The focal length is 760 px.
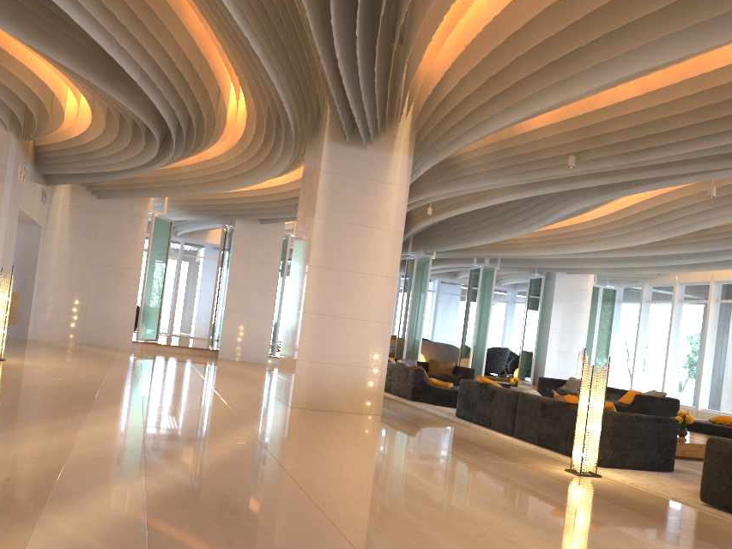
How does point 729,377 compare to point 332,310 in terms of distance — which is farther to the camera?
point 729,377

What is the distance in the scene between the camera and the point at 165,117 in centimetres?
1000

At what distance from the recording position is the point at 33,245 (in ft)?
58.0

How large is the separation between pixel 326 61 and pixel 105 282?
1293 cm

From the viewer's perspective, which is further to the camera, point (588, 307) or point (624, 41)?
point (588, 307)

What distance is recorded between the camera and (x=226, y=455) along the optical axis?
588cm

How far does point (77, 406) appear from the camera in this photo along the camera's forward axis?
7.60 metres

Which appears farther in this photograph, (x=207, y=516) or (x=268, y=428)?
(x=268, y=428)

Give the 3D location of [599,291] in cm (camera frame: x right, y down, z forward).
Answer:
(701, 51, 2275)

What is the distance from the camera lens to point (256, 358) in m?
19.3

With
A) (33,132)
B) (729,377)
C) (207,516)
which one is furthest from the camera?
(729,377)

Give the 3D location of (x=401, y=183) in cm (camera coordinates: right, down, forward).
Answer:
(48, -123, 1040)

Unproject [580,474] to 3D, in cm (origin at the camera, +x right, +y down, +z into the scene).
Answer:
(200, 187, 697)

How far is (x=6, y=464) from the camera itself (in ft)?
15.3

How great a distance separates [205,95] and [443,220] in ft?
29.3

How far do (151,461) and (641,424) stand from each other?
4.99m

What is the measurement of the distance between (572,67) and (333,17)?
2.19m

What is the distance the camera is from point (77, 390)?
29.1 ft

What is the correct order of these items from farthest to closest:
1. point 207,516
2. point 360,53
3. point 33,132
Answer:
point 33,132 > point 360,53 > point 207,516

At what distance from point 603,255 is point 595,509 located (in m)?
12.8

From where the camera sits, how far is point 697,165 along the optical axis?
9.18m

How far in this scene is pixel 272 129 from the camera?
11865 millimetres

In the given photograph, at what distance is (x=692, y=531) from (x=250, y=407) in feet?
18.4
